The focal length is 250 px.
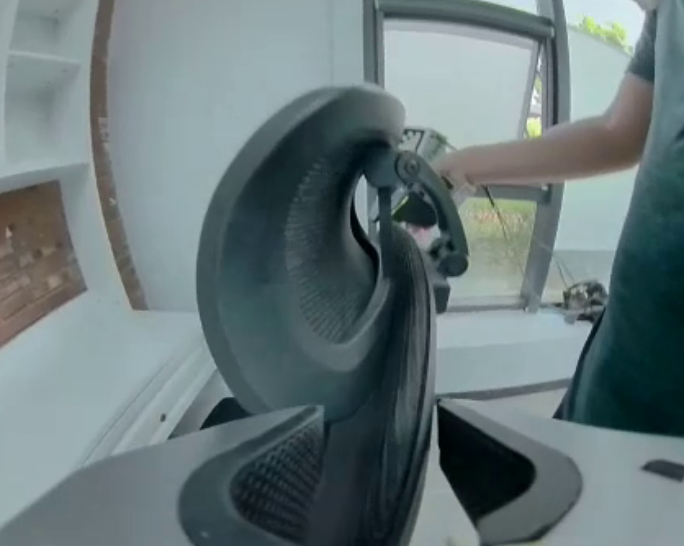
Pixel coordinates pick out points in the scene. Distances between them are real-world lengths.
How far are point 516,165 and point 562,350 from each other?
1219mm

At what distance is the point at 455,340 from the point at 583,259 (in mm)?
963

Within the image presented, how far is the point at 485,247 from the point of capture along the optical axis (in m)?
1.175

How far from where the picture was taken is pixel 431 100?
0.978 m

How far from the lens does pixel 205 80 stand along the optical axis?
28.20 inches

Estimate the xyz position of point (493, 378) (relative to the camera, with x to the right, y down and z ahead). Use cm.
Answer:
(74.4, 53.4, 103.4)

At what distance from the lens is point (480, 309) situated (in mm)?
1219

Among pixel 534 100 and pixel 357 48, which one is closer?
pixel 357 48

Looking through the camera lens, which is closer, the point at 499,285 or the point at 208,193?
the point at 208,193

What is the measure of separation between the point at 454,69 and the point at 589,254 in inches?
50.17

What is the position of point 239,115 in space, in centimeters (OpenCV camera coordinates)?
(-36.4, -54.1, 75.5)

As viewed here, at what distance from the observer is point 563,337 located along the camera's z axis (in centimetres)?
92.1

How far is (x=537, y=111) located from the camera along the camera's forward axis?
0.860 metres

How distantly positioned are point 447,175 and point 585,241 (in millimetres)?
1341

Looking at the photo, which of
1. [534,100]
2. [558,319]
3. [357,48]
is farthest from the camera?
[558,319]

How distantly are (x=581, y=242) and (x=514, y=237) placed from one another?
431 millimetres

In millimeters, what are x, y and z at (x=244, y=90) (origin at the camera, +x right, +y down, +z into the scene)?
(-347, -618, 721)

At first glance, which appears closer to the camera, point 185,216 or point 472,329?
point 185,216

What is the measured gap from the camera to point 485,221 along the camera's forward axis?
1122 millimetres

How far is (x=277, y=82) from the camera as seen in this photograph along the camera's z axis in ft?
2.303

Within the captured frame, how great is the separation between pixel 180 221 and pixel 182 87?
0.518 metres

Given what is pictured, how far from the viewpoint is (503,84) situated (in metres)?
0.871

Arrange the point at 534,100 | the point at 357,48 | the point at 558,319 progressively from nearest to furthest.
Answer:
the point at 357,48 < the point at 534,100 < the point at 558,319
